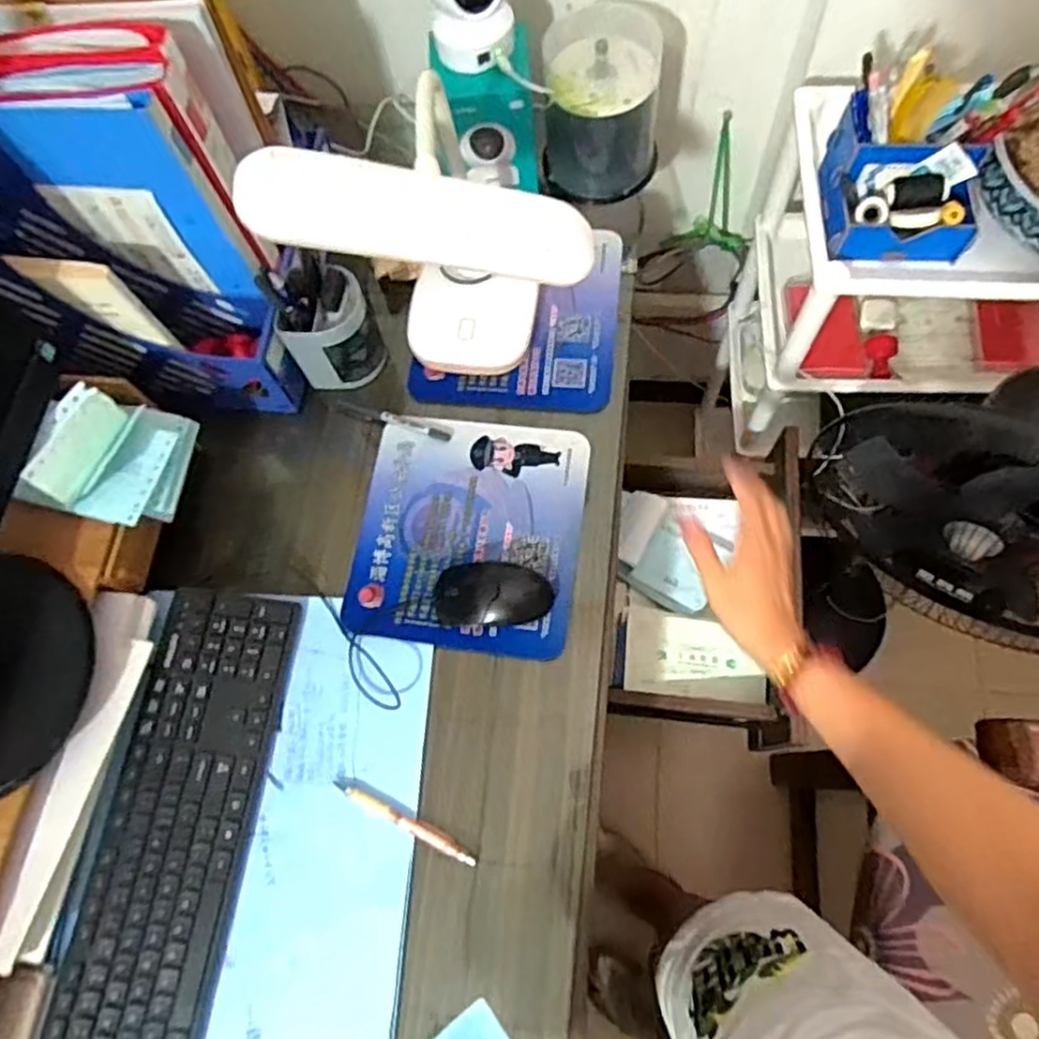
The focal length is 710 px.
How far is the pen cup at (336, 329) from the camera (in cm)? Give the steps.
Edges: (321, 267), (386, 363)
Actual span parallel to the image plane ≈ 12.0 cm
Span in pixels = √((386 − 321)² + (363 − 267)²) = 116 px
Distance = focal length × actual span ÷ span in pixels = 710 × 12.0 ÷ 116 = 73.4 cm
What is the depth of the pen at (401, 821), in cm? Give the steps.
Edges: (334, 781), (476, 859)
Actual span parallel to the image plane ≈ 13.9 cm
Span in pixels = √((476 − 334)² + (859 − 781)²) = 162 px
Distance = focal length × actual span ÷ span in pixels = 710 × 13.9 ÷ 162 = 60.9 cm
